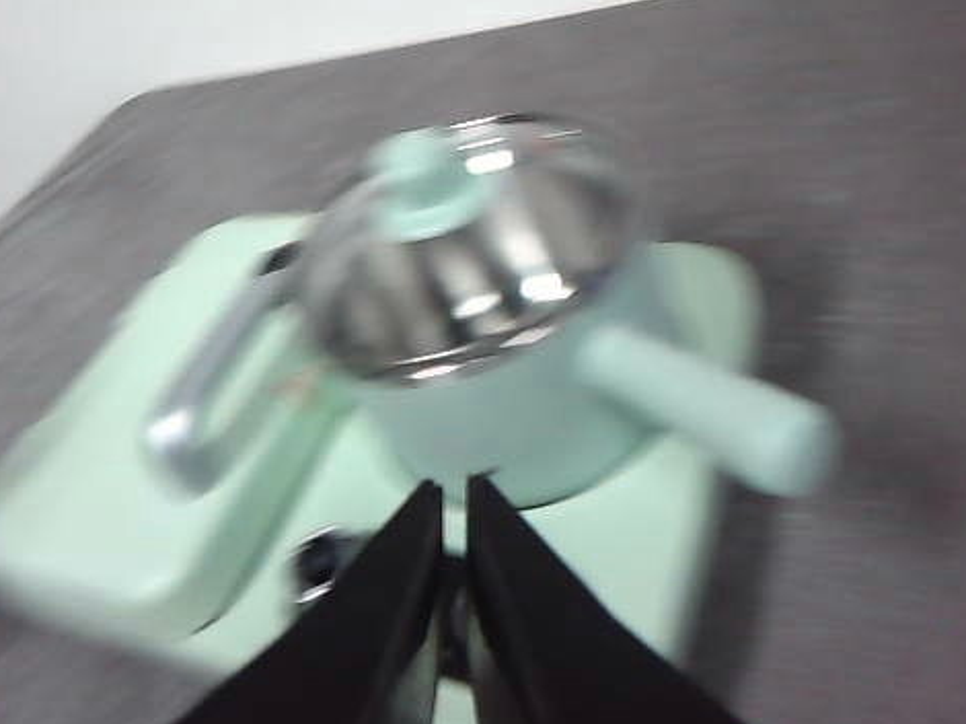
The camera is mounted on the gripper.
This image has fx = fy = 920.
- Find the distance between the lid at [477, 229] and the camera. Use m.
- 0.369 m
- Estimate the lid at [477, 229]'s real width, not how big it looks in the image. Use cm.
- 14.9 cm
